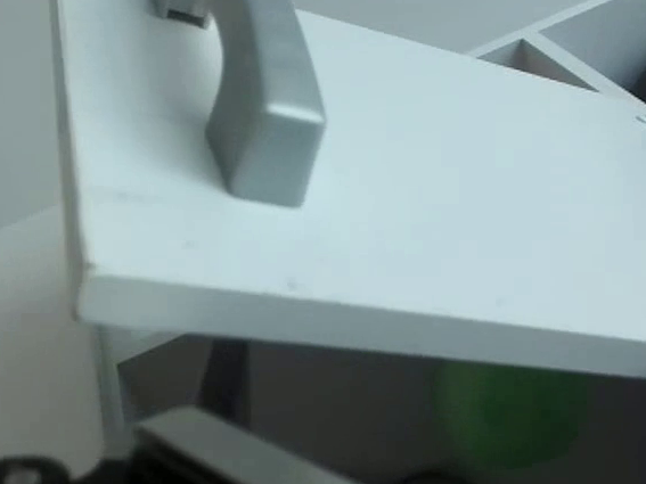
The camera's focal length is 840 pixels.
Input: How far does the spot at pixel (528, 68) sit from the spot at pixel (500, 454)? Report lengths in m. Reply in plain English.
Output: The real-world distance between the spot at pixel (500, 454) and the spot at pixel (528, 68) is approximately 0.204 metres.
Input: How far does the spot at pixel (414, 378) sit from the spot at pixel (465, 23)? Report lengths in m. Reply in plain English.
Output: The real-world distance between the spot at pixel (465, 23) and the spot at pixel (414, 378) is approximately 0.231 metres.
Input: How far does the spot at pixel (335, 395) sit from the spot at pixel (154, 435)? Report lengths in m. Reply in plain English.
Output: The real-world distance between the spot at pixel (154, 435) and the spot at pixel (335, 395) is approximately 0.281 metres.
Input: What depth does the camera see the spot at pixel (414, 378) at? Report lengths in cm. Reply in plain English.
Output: Measured from the camera, the spot at pixel (414, 378) is 38.4 centimetres away.
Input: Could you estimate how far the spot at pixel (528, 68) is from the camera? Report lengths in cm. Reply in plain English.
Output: The distance from the camera to the spot at pixel (528, 68) is 44.5 centimetres.
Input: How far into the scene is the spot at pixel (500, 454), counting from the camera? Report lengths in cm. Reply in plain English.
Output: The distance from the camera to the spot at pixel (500, 454) is 36.6 centimetres.
